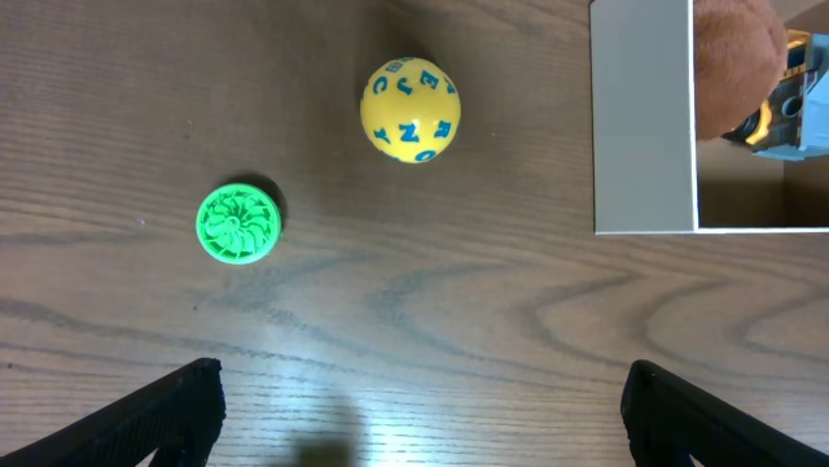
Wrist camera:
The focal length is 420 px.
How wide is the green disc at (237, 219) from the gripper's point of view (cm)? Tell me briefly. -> The width of the green disc at (237, 219) is 5.2 cm.
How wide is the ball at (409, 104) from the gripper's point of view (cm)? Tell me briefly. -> The width of the ball at (409, 104) is 6.1 cm.
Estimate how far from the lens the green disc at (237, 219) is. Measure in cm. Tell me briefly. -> The depth of the green disc at (237, 219) is 26.7 cm.
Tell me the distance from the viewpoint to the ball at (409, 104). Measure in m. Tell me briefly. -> From where the picture was taken, the ball at (409, 104) is about 0.247 m away.
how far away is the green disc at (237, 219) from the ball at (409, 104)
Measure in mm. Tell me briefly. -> As the crow flies, the ball at (409, 104) to the green disc at (237, 219) is 130 mm.
